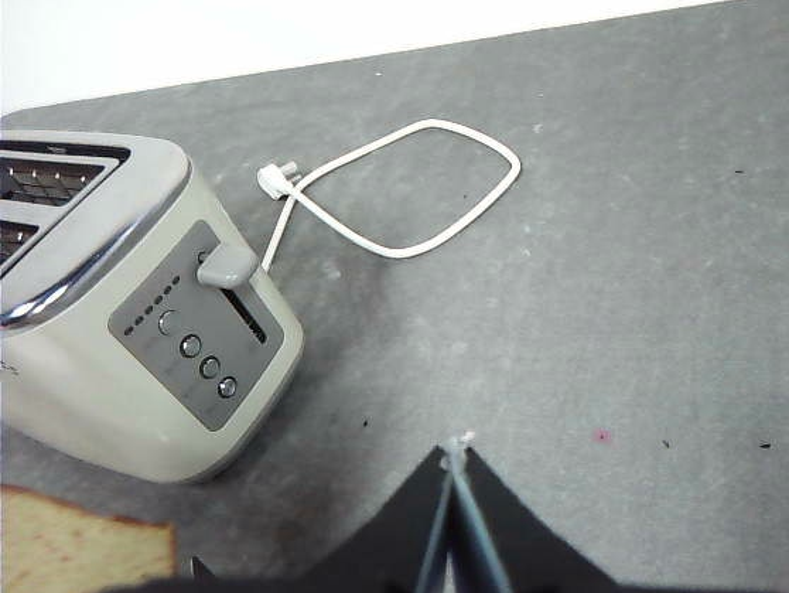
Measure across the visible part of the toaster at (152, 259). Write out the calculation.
Actual span ≈ 21.0 cm
Endpoints: (152, 139), (152, 480)
Span in the image = 480 − 139 = 341 px
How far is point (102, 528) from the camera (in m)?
0.213
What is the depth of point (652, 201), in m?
0.508
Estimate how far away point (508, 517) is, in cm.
9.8
